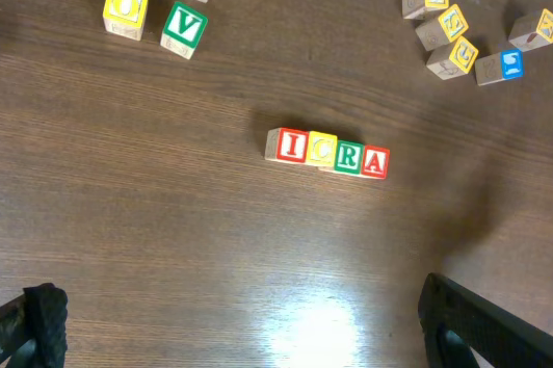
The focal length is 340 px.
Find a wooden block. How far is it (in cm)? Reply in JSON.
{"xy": [441, 30], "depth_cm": 35.3}
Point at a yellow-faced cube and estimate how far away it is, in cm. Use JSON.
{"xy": [320, 154], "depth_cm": 32.0}
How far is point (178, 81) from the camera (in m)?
0.31
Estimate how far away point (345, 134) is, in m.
0.36
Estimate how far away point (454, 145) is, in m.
0.40
